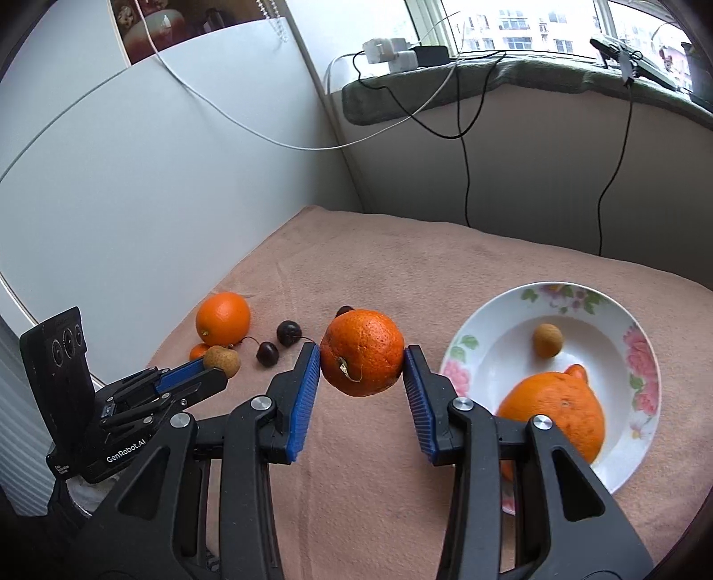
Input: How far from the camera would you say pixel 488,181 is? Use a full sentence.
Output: The estimated depth of pixel 488,181 from the camera is 0.381 m.
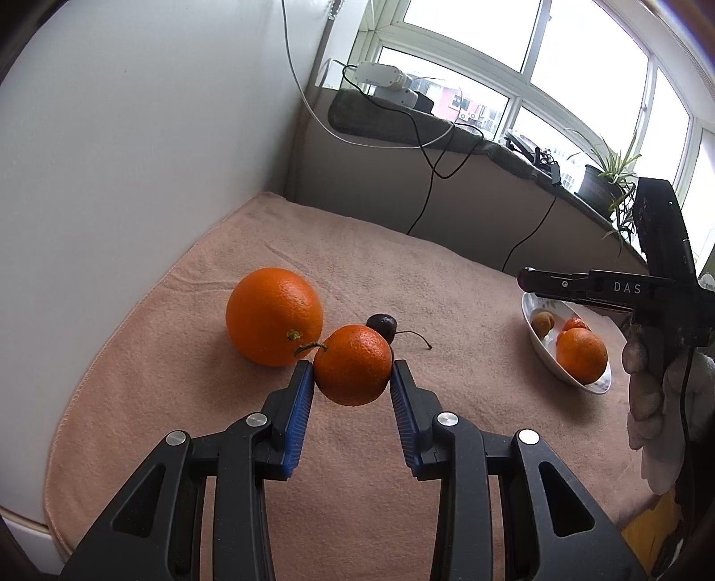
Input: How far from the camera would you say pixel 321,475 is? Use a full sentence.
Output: The estimated depth of pixel 321,475 from the camera is 0.131 m.
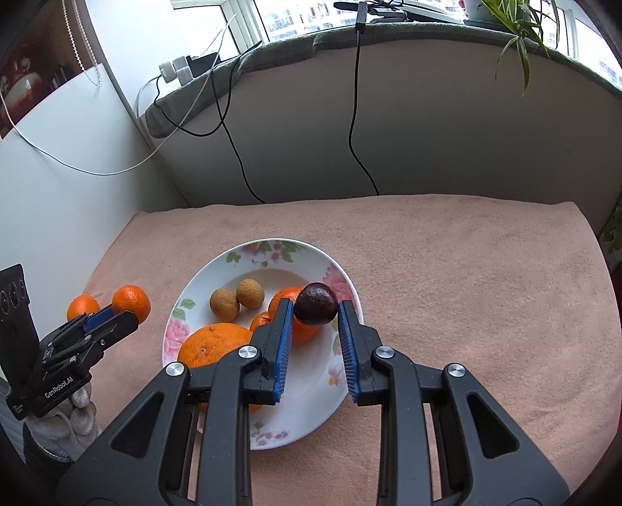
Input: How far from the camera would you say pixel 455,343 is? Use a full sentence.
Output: The estimated depth of pixel 455,343 from the camera is 0.143 m.
